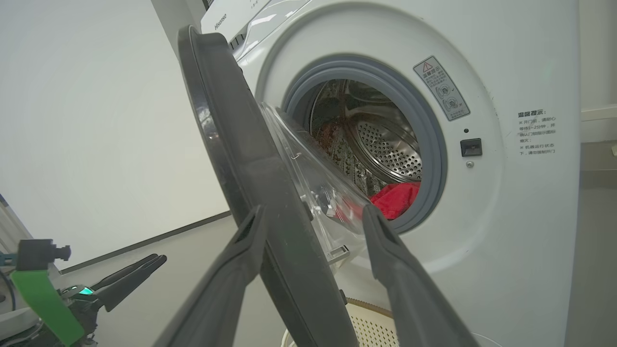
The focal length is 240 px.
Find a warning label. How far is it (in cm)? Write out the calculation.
Location: (429, 69)
Opposite edges: (423, 61), (461, 117)
Span in pixels = √((461 - 423)² + (117 - 61)²) = 68 px
Physical span ≈ 7.7 cm
Distance = focal length · physical span / span in pixels = 240 · 7.7 / 68 = 27.2 cm
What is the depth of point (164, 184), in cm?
144.7
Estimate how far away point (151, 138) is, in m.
1.365
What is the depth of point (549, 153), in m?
0.213
